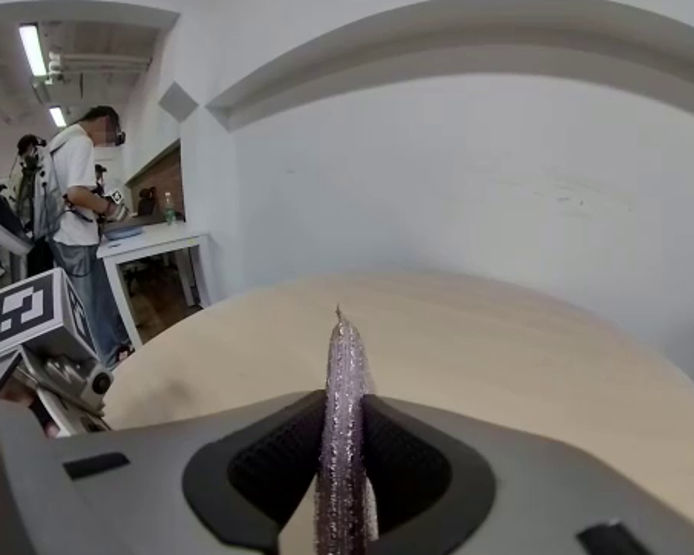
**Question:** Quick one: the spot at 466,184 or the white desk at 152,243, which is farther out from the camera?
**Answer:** white desk at 152,243

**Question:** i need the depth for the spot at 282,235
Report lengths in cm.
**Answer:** 111

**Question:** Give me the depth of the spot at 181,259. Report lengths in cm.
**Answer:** 173

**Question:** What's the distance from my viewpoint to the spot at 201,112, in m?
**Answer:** 1.05

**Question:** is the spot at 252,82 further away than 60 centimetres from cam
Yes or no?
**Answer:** Yes

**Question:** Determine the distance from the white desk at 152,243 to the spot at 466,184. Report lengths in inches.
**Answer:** 55

